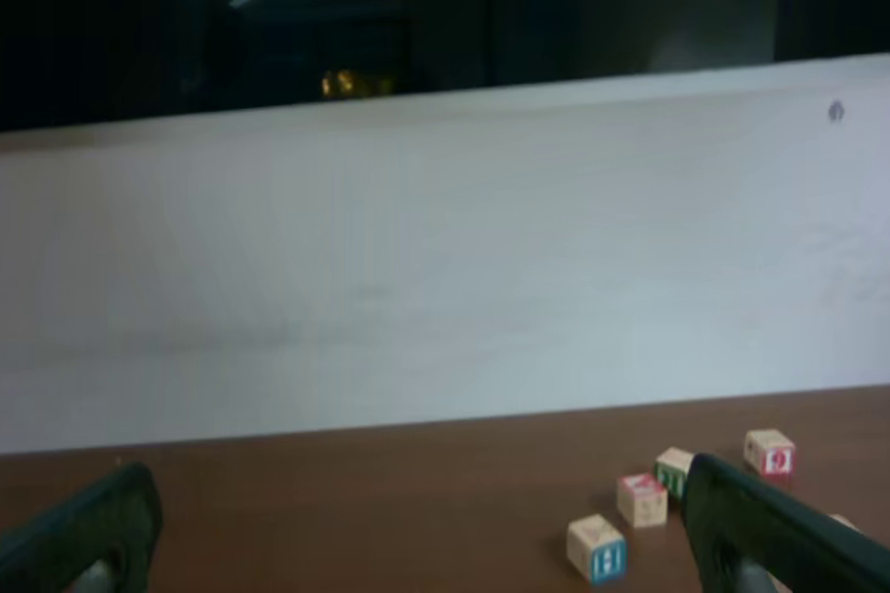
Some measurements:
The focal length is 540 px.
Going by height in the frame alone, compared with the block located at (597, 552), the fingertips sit higher.
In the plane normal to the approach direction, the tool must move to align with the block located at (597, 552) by 127 mm to the right and 267 mm down.
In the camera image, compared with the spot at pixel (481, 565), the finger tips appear higher.
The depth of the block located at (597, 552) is 390 mm.
